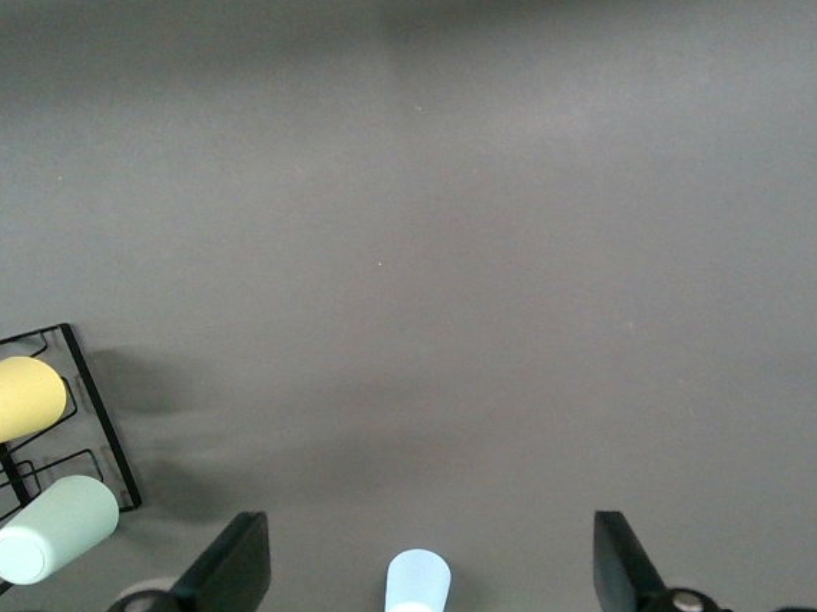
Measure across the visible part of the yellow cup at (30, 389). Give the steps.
Actual size ~ 7.5 cm
Edges: (30, 359), (30, 433)
Size in pixels = 433 - 359 = 74 px
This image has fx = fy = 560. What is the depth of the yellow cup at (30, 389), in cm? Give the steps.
Distance from the camera = focal length * actual size / size in pixels = 560 * 7.5 / 74 = 56.8 cm
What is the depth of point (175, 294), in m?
0.590
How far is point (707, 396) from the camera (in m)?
0.609
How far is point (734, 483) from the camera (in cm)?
63.3
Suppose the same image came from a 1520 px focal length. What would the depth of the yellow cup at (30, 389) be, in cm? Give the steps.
Distance from the camera = focal length * actual size / size in pixels = 1520 * 7.5 / 74 = 154.1 cm
